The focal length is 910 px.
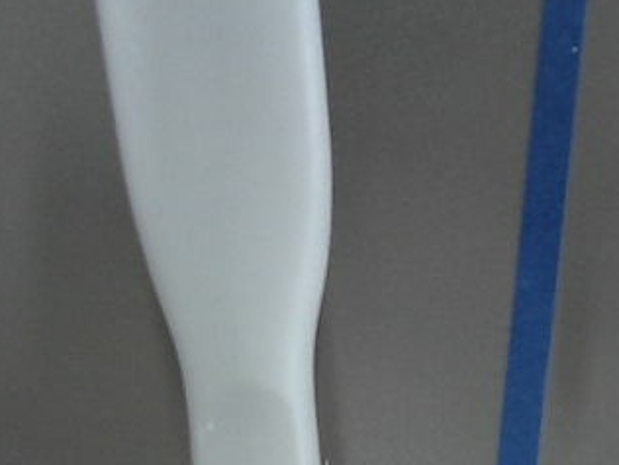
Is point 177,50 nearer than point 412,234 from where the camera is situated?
Yes

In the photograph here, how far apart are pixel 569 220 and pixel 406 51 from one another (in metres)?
0.05

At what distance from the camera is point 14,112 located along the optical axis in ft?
0.67

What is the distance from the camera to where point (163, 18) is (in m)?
0.18

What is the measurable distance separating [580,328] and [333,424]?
0.205ft

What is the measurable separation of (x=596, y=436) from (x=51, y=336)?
0.431 feet

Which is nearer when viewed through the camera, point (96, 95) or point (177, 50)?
point (177, 50)

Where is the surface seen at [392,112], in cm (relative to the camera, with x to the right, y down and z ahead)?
(1.9, -2.7, 20.5)

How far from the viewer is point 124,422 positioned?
213 mm

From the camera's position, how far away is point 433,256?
209 millimetres

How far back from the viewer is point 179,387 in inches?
8.35

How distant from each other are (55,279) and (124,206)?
0.076 feet

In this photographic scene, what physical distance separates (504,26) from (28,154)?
109mm

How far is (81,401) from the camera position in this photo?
8.34 inches

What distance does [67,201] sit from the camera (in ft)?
0.68

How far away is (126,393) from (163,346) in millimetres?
15

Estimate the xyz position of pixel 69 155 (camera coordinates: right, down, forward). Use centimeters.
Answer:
(-5.4, -1.7, 20.5)

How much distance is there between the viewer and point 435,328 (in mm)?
211

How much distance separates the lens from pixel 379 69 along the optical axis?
204mm

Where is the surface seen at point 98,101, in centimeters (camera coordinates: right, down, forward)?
(-4.7, -2.9, 20.4)
